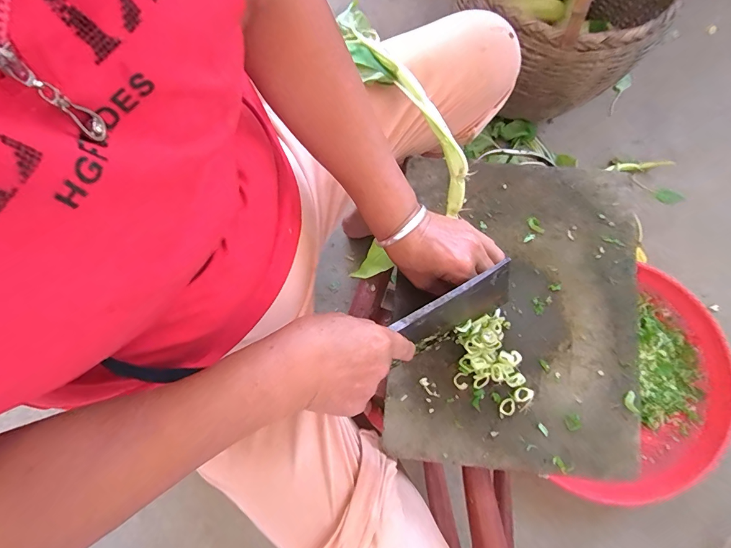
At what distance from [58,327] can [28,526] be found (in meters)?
0.115

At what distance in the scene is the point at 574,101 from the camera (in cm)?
71.9

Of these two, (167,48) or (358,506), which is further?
(358,506)

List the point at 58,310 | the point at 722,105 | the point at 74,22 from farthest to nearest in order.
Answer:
the point at 722,105 > the point at 58,310 > the point at 74,22

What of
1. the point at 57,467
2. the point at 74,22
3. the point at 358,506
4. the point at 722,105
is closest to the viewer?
the point at 74,22

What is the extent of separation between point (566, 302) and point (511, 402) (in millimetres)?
133

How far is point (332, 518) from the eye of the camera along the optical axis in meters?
0.349

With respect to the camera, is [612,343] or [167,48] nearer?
[167,48]

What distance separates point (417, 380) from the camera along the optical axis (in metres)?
0.430

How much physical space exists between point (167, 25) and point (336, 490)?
1.232ft

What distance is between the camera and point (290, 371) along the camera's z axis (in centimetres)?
27.5

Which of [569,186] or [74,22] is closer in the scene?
[74,22]

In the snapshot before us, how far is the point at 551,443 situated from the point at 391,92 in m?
0.436

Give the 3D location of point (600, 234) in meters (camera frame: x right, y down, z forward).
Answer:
(0.282, -0.048, 0.461)

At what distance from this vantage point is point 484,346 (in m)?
0.424

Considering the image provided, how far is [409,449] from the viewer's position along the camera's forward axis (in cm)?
41.4

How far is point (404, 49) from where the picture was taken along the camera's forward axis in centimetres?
44.7

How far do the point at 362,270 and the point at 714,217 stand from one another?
91.6cm

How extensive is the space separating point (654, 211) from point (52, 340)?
3.578 feet

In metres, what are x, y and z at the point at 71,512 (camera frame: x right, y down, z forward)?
(-0.161, 0.131, 0.210)

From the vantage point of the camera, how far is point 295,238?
385 mm

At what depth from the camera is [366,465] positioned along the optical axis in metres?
0.390

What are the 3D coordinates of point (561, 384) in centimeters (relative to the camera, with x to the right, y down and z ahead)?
(21.7, 12.2, 42.5)
